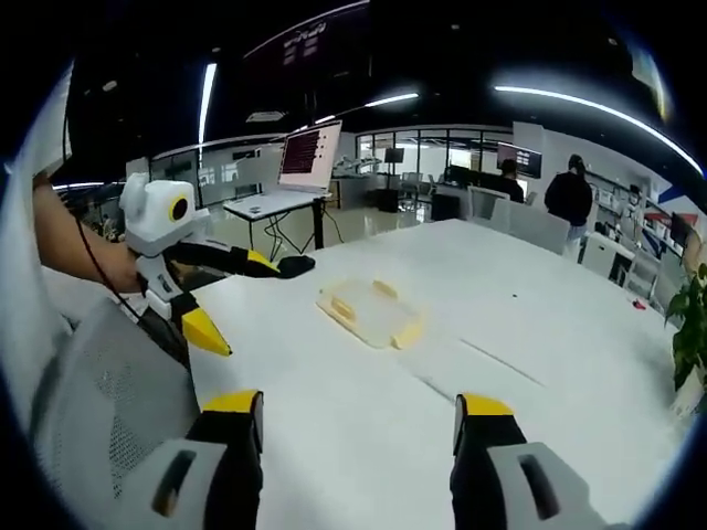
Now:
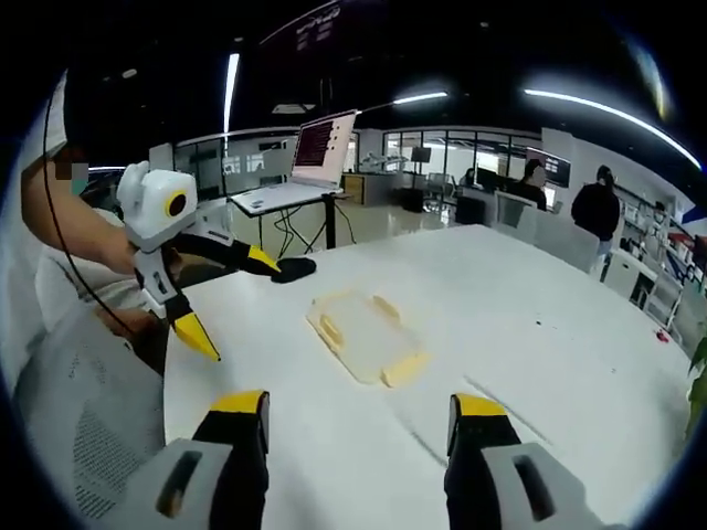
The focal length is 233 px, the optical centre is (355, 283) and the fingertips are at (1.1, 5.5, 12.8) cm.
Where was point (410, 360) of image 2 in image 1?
[412, 328]
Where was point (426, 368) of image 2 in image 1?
[427, 333]
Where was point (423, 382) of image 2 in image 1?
[426, 344]
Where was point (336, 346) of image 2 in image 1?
[349, 322]
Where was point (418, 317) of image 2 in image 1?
[414, 295]
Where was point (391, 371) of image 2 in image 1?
[399, 337]
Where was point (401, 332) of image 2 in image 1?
[402, 308]
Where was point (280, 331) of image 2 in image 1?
[295, 317]
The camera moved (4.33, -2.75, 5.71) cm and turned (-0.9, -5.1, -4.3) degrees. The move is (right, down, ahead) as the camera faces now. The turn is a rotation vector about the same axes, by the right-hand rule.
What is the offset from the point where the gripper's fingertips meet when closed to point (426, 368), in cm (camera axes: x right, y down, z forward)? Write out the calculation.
In image 1: (427, 333)
Lens distortion: too large to triangulate
Depth by eye ≈ 27.4 cm
Right of the camera ≈ 9.2 cm
Down from the camera ≈ 10.9 cm
From the fingertips = (right, down, depth) - fingertips = (9.2, 10.9, 27.4) - (1.1, 5.5, 12.8) = (8.1, 5.4, 14.6) cm
Would the fingertips close on that exact spot? no
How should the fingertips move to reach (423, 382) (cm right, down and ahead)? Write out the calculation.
In image 1: (426, 344)
Lens distortion: too large to triangulate
Depth by eye ≈ 25.5 cm
Right of the camera ≈ 8.3 cm
Down from the camera ≈ 12.0 cm
From the fingertips = (right, down, depth) - fingertips = (8.3, 12.0, 25.5) - (1.1, 5.5, 12.8) = (7.2, 6.5, 12.7) cm
Would the fingertips close on that exact spot? no
